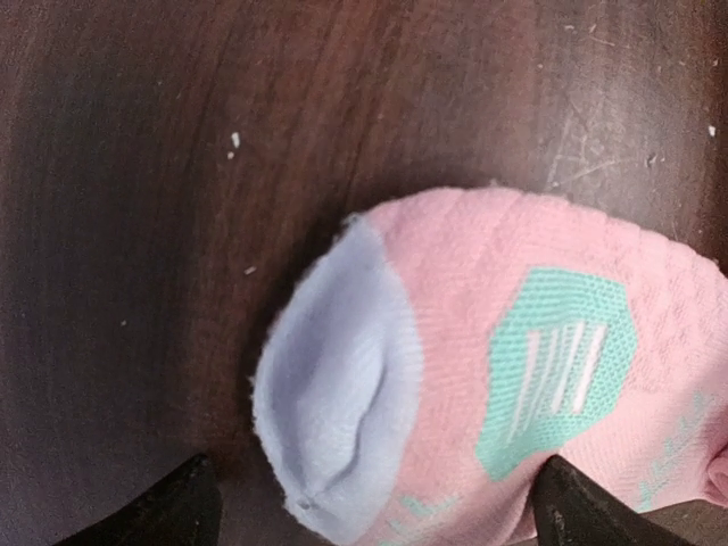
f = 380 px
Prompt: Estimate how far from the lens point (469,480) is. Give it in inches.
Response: It's 3.0 in away.

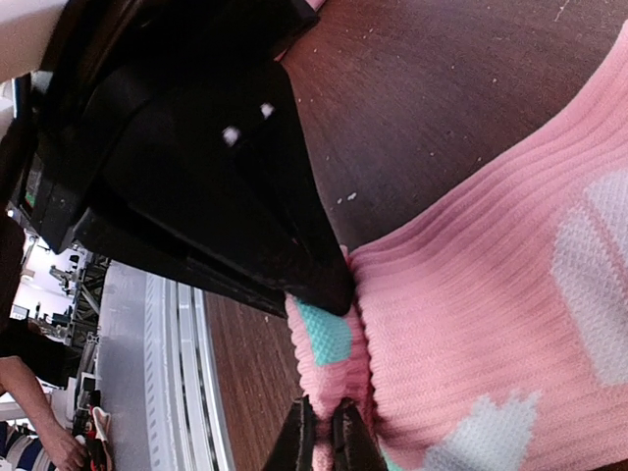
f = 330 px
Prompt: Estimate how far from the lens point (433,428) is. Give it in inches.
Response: It's 2.8 in away.

